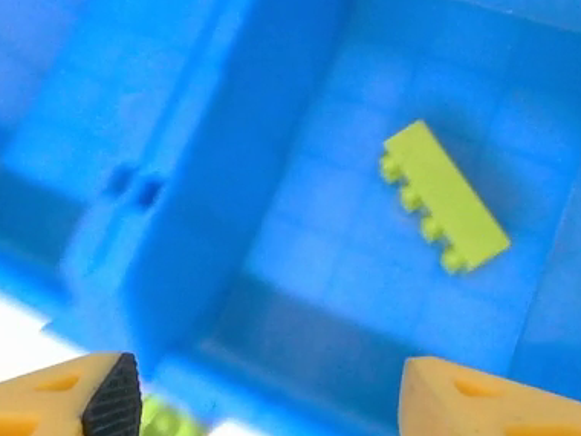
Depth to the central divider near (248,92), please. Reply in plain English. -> I'd say 22.0 cm.
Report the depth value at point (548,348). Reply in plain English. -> Roughly 22.0 cm.
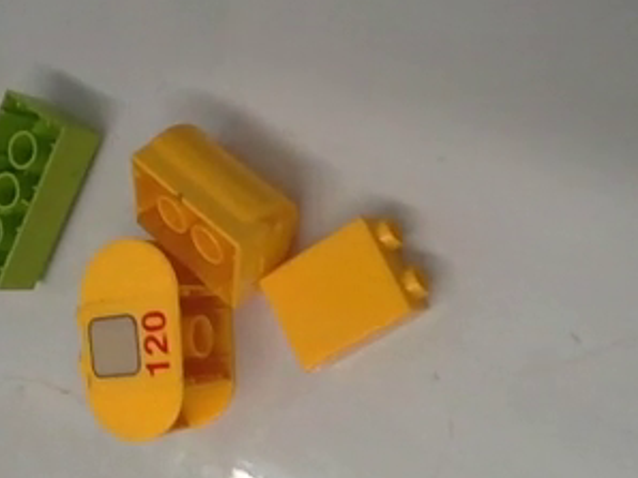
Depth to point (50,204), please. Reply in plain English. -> I'd say 29.1 cm.
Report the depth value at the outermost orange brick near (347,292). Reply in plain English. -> Roughly 24.1 cm.
